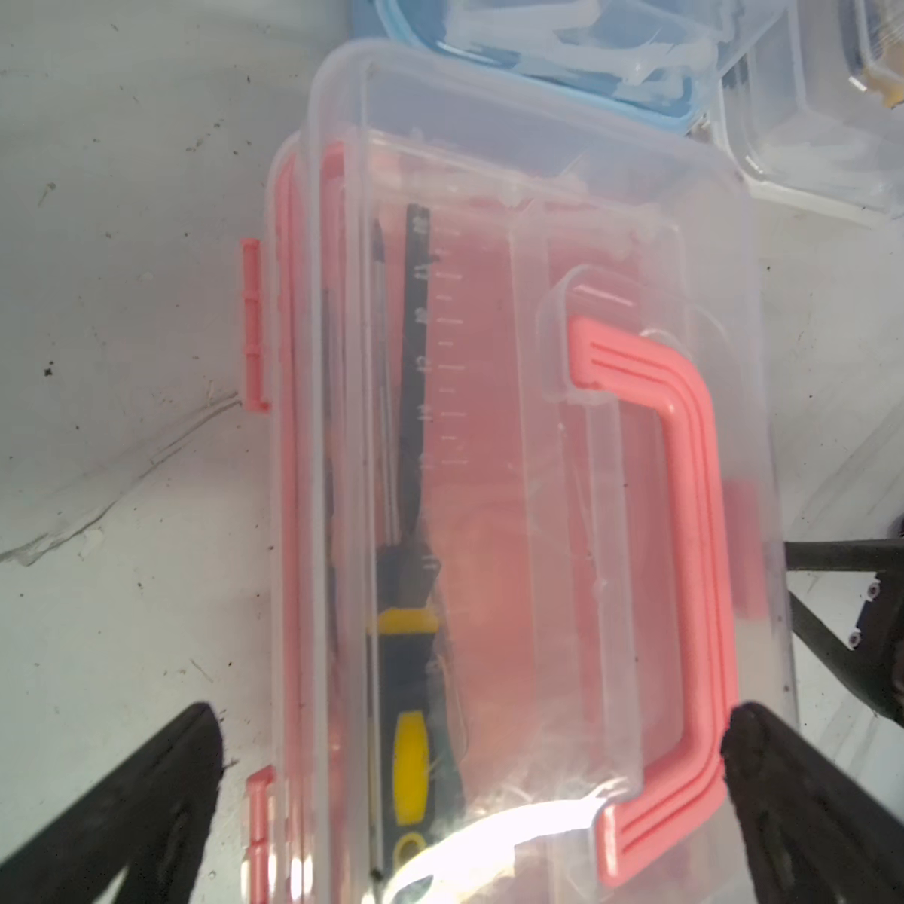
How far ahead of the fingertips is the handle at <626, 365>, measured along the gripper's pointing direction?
Approx. 6.5 cm.
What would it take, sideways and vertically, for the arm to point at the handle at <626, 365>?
Needs 3.7 cm to the right and 4.6 cm up to point at the handle at <626, 365>.
